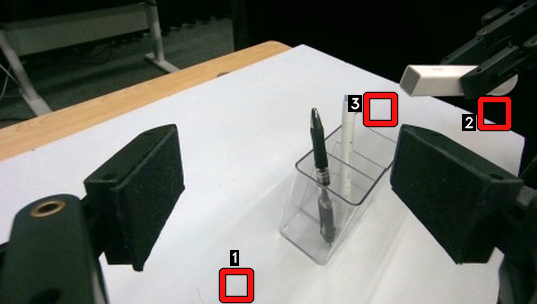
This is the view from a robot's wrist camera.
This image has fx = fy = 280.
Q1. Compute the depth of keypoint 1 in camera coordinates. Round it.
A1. 25 cm

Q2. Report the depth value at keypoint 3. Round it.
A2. 51 cm

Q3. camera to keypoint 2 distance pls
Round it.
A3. 78 cm

